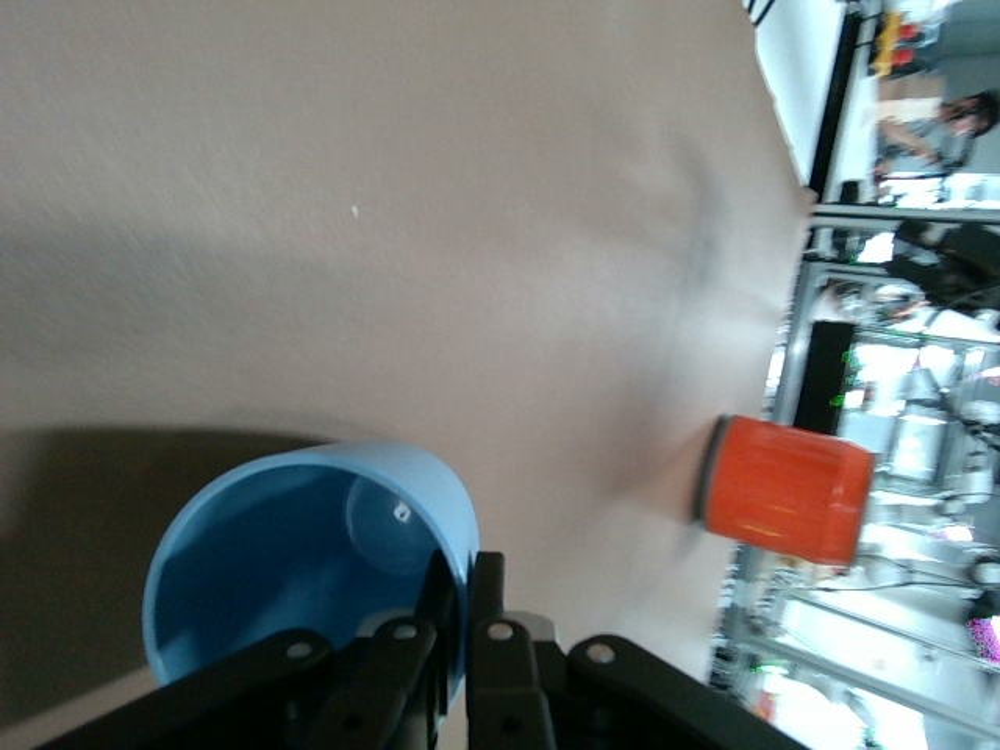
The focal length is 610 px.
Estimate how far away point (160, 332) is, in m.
0.170
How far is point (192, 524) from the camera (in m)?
0.144
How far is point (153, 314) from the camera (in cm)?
16.8
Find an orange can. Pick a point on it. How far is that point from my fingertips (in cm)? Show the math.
Where the fingertips would meet: pixel (466, 610), depth ≈ 16.4 cm
Orange can: pixel (783, 488), depth ≈ 80.0 cm
Ahead = object depth − fingertip depth = 80.0 − 16.4 = 63.6 cm
Right of the fingertips ≈ 38.0 cm
Down from the fingertips ≈ 7.9 cm
Straight-line distance = √(ahead² + right² + down²) = √(63.6² + 38.0² + 7.9²) = 74.5 cm
